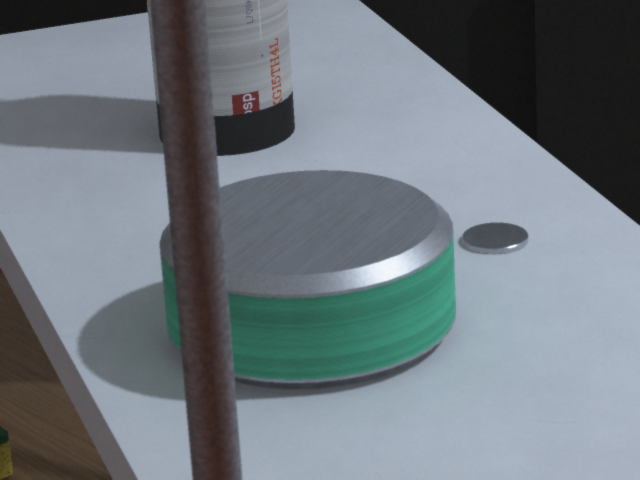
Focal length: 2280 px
true distance the can at <329, 277> to the spot at <365, 79> ... 0.259 m
true distance the coin at <495, 238> to the spot at <395, 373> ... 0.093 m
true distance the spot at <424, 349> to the spot at <449, 159> ... 0.159 m
